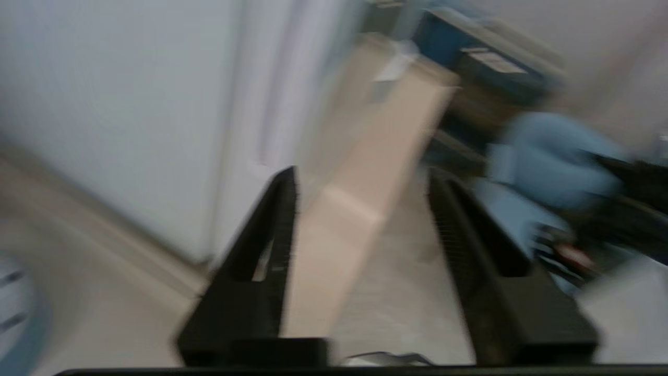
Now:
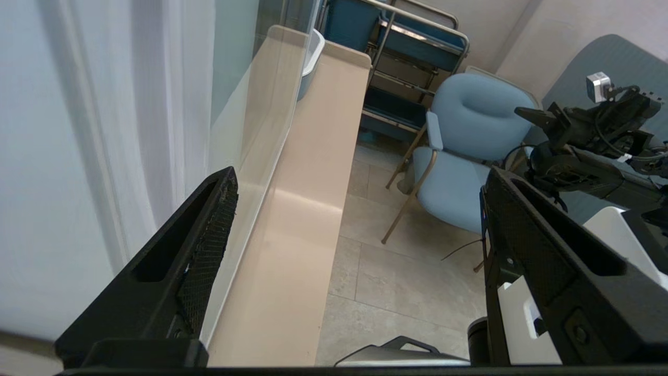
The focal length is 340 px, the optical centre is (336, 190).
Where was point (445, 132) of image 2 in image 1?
[518, 168]
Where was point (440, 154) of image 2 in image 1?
[505, 190]
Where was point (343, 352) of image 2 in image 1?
[354, 351]
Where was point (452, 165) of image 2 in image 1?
[512, 202]
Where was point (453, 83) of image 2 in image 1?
[533, 120]
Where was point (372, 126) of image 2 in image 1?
[441, 147]
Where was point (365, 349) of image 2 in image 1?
[378, 353]
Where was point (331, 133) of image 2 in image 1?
[395, 138]
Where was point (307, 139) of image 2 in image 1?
[372, 138]
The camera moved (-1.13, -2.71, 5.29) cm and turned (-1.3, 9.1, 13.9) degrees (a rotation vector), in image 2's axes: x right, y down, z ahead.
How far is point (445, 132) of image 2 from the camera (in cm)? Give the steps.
In image 1: (518, 168)
Lens distortion: small
With the camera's turn undone = (518, 168) rotated by (1.3, -9.1, -13.9) degrees = (444, 128)
Parallax in y = 128 - 132 = -4 px, too small to triangulate
Depth by eye ≈ 175.3 cm
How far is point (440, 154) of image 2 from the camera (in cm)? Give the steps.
In image 1: (505, 190)
Lens distortion: small
With the camera's turn undone = (505, 190) rotated by (1.3, -9.1, -13.9) degrees = (437, 151)
Parallax in x = 437 - 440 = -3 px, too small to triangulate
Depth by eye ≈ 176.0 cm
